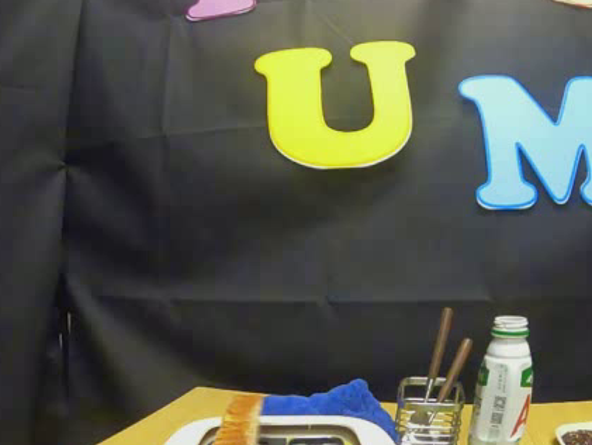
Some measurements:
Question: Say the depth of pixel (218, 393). Answer in m.
Answer: 0.764 m

Question: Give the pixel coordinates of a white bottle.
Answer: (498, 417)

Question: Give me the direct distance from pixel (120, 361) to the blue cloth at (332, 400). Answer in m.
Answer: 0.569 m

